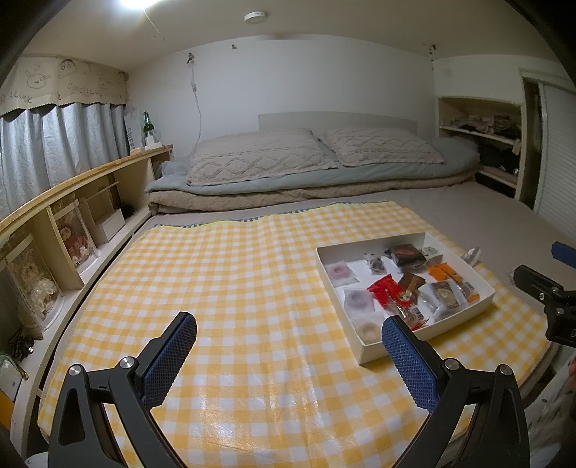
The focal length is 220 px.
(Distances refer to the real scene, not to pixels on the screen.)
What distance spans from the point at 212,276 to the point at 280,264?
155 millimetres

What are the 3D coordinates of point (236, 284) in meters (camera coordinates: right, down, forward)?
(-0.095, 0.075, 0.450)

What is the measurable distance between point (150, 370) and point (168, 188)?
0.963m

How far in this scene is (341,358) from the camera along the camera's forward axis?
0.921 ft

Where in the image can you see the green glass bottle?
(147,124)

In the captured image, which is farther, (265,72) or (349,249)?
(265,72)

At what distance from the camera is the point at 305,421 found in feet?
0.672

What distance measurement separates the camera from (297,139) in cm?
106.5

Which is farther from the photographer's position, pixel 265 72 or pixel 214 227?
pixel 265 72

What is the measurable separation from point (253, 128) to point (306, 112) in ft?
1.129

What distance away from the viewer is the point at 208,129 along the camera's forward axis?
3.837ft

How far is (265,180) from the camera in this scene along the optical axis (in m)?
0.918

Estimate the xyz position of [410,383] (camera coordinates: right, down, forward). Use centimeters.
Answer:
(5.2, 5.5, 6.9)

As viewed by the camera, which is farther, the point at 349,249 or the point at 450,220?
the point at 450,220

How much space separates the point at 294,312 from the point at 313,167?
2.494 ft

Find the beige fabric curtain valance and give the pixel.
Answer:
(65, 85)

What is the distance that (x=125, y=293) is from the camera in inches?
16.17

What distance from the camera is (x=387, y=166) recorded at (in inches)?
37.25

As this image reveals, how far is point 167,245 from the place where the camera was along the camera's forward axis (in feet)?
2.014
